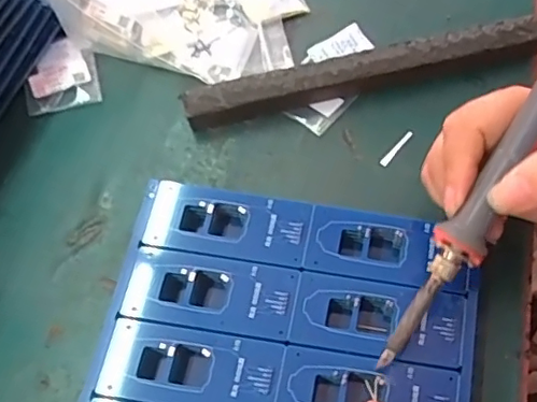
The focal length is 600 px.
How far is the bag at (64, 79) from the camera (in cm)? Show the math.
Endpoints: (62, 37), (62, 111)
Physical size: about 4.8 cm
Apparent size = 111 - 37 = 74 px
Distance from the camera = focal length * physical size / apparent size = 600 * 4.8 / 74 = 38.9 cm
